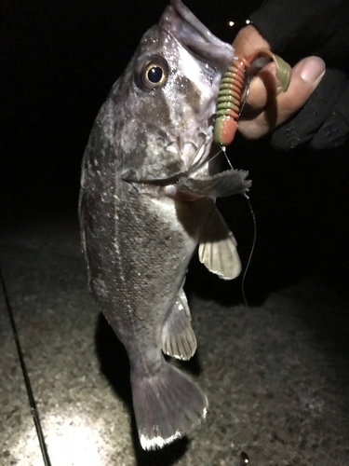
Question: distance camera the orange soft plastic lure near (235,93)
Tell me briefly.
Answer: Somewhere near 40.2 centimeters.

Question: Find the distance between the orange soft plastic lure near (235,93) and the spot at (142,196). Tell me briefly.
Answer: Roughly 9.7 centimeters.

Question: Quick one: depth of the spot at (151,226)? Tell me briefly.
Answer: Close to 44.8 centimeters.

Question: Camera-to-spot at (189,146) range? Tell me briefly.
Answer: Maybe 42.9 centimeters.

Question: At what distance from the camera does the spot at (142,196) appear? Tell me briefly.
Answer: Its depth is about 44.0 centimeters.

Question: How far is the spot at (346,54) from where the picture was taken? Tell me briefly.
Answer: I'd estimate 48.9 centimeters.

